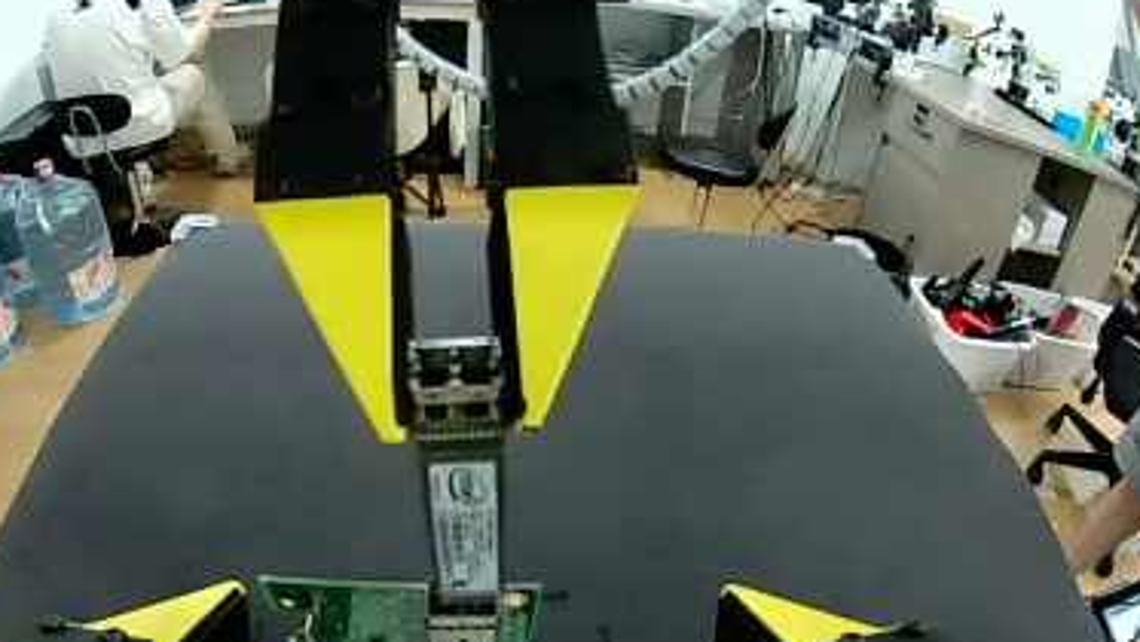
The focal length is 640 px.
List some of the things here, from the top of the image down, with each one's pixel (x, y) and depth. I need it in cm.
1. black office chair: [87, 120], 170.9 cm
2. black office chair: [735, 157], 182.8 cm
3. grey desk cabinet: [948, 184], 142.6 cm
4. clear plastic water bottle: [62, 221], 150.3 cm
5. white storage bin: [979, 365], 143.5 cm

